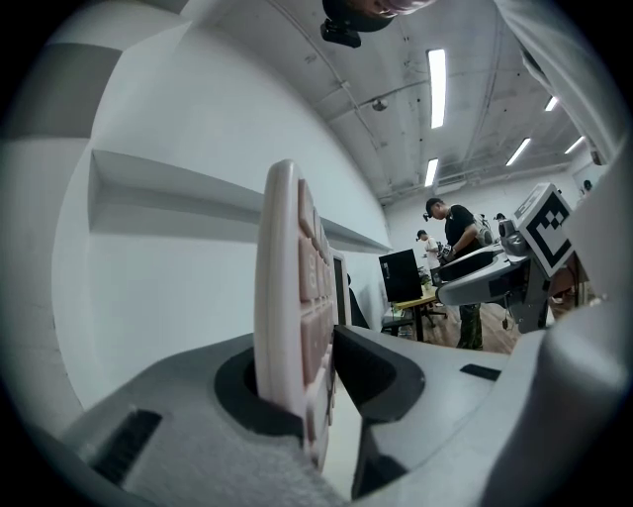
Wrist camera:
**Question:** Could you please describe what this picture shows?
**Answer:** A gripper holds a pale pink object with raised keys, seen edge-on, in a white-walled room where people stand near a desk with a monitor in the background.

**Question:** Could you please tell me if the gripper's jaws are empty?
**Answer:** No, they are not.

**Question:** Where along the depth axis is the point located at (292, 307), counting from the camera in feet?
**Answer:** 0.2

